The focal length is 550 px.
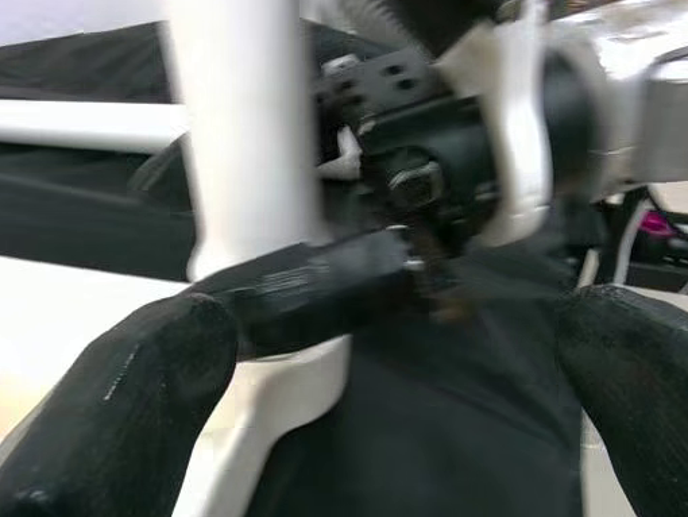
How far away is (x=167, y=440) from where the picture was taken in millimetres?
70

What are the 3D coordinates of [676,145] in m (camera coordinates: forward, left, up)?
(0.163, -0.100, 0.034)

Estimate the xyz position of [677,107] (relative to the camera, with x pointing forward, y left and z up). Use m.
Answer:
(0.157, -0.096, 0.043)

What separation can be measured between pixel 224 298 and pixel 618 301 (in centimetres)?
7.6

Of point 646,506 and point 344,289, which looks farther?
point 344,289

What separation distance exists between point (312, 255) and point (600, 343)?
65 millimetres

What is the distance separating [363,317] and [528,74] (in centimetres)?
7.2

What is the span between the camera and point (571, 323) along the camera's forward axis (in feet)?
0.312

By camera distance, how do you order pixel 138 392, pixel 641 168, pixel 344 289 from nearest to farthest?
pixel 138 392 → pixel 344 289 → pixel 641 168

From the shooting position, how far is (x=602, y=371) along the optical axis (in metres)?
0.083

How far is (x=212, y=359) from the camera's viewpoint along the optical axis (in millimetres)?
88

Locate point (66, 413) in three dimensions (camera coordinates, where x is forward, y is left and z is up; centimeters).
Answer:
(6.0, 3.1, -1.7)

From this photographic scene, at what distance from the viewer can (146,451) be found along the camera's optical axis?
0.064m

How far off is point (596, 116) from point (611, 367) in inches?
3.98

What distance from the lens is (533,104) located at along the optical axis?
0.458 ft

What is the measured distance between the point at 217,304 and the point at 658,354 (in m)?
0.070

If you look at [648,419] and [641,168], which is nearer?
[648,419]

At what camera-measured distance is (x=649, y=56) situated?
0.155 meters

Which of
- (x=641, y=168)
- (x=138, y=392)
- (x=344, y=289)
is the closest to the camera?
(x=138, y=392)

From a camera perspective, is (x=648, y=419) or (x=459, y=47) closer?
(x=648, y=419)

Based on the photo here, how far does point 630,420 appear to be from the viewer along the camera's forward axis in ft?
0.253

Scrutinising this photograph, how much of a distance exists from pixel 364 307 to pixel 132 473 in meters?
0.071

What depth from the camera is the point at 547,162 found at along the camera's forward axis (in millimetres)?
154
